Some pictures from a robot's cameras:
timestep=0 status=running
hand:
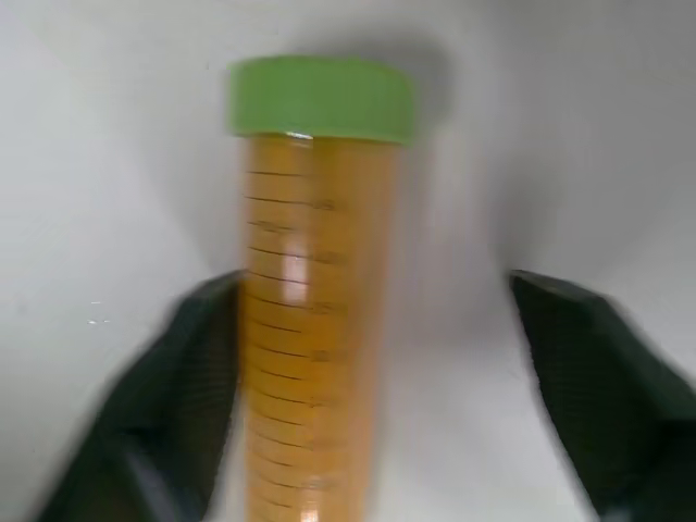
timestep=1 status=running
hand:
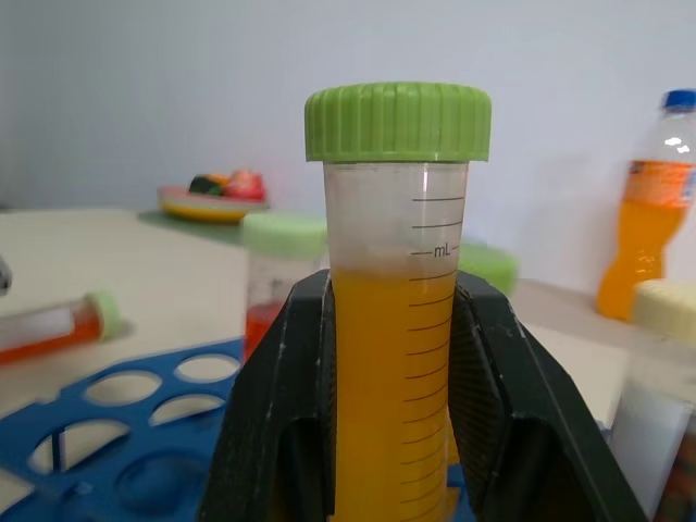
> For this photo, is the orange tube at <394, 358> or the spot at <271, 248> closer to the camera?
The orange tube at <394, 358>
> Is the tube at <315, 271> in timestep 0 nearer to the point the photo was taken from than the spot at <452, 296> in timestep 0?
Yes
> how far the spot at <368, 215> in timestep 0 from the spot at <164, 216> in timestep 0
5 centimeters
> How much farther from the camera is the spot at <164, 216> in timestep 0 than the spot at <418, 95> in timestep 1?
3 centimeters
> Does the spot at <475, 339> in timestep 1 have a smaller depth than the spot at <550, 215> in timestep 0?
Yes
